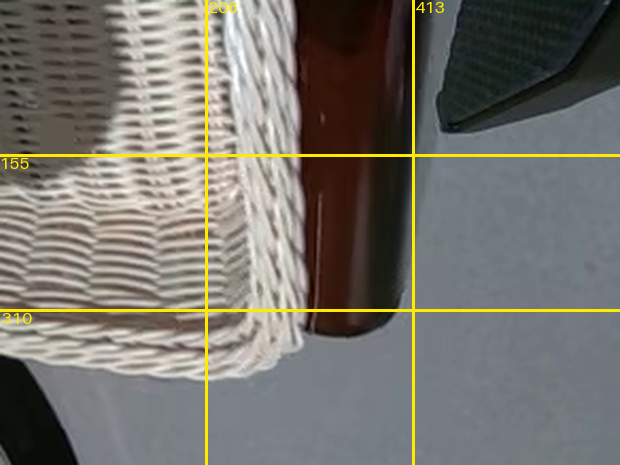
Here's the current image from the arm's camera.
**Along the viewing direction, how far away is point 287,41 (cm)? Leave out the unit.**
20.7

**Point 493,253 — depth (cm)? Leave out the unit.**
74.5

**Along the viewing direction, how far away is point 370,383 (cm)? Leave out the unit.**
85.0

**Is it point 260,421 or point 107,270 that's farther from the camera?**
point 260,421

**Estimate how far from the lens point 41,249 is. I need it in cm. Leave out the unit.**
26.3

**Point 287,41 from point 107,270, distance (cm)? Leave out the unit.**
9.7

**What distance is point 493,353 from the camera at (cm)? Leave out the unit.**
81.7

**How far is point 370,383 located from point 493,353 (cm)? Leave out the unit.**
12.1

